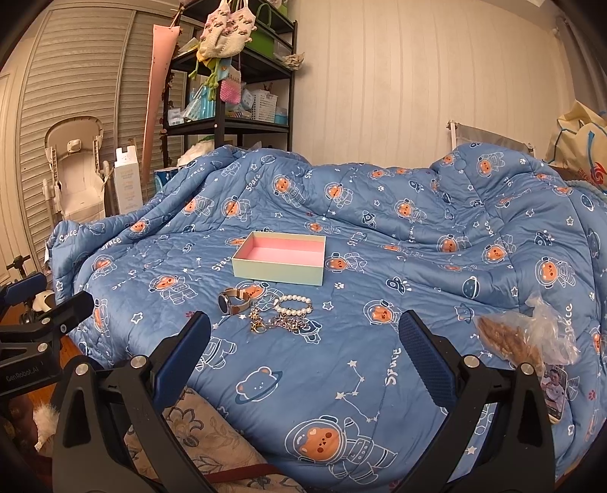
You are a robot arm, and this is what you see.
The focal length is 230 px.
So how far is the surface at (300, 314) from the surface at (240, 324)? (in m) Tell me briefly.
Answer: I get 0.107 m.
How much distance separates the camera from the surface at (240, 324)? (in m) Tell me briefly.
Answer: 0.370 m, roughly.
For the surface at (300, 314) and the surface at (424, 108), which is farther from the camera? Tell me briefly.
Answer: The surface at (424, 108) lies farther out.
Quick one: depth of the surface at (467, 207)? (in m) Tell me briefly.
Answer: The camera is 0.694 m from the surface at (467, 207).
